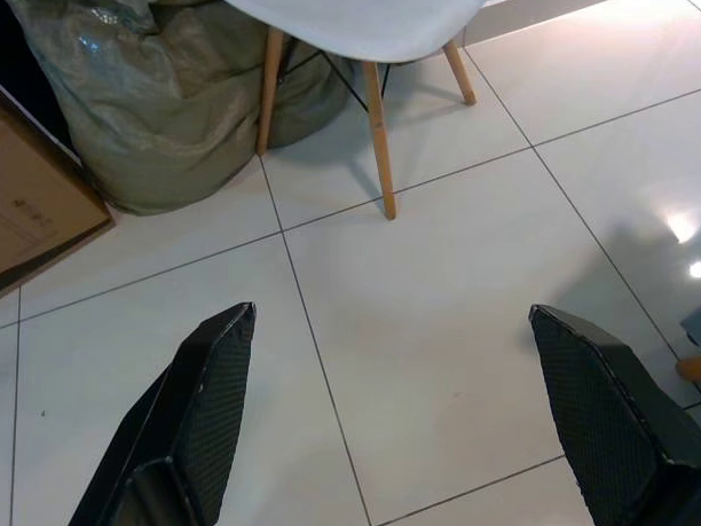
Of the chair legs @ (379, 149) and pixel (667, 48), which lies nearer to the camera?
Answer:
the chair legs @ (379, 149)
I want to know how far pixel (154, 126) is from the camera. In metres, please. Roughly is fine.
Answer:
around 0.82 m
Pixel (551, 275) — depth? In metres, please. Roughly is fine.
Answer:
around 0.86 m
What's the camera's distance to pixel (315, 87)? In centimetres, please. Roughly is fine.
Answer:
around 97 cm
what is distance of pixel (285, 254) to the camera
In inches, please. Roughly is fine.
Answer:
around 38 in
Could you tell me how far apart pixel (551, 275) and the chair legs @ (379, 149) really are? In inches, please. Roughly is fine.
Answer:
around 16 in
